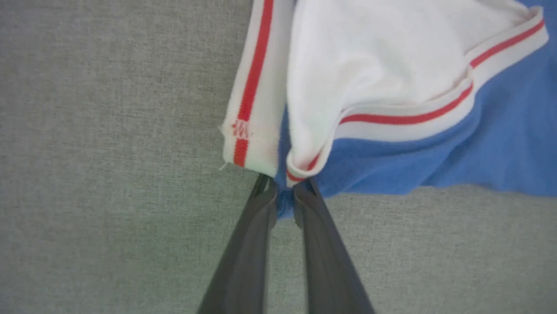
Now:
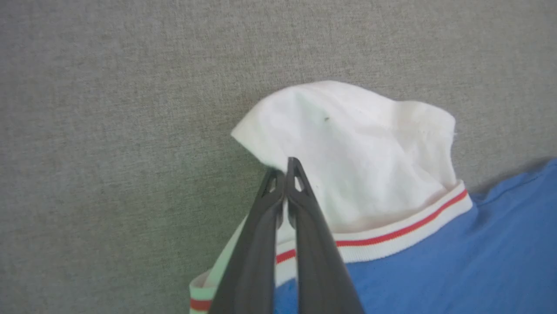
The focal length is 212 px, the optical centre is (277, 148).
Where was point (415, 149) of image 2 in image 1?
out of view
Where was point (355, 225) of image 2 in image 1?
out of view
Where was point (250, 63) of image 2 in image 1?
out of view
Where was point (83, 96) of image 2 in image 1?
out of view
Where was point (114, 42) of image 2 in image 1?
out of view
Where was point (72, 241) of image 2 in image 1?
out of view
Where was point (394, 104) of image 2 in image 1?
out of view
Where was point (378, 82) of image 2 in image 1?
out of view
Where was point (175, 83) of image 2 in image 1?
out of view
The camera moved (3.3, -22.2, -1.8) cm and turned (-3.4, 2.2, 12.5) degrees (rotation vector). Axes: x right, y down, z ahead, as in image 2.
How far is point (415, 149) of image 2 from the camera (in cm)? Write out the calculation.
In image 1: out of view, so can't triangulate
Depth ≈ 12.9 cm
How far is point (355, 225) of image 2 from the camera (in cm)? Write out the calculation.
In image 1: out of view, so can't triangulate
Depth ≈ 12.5 cm
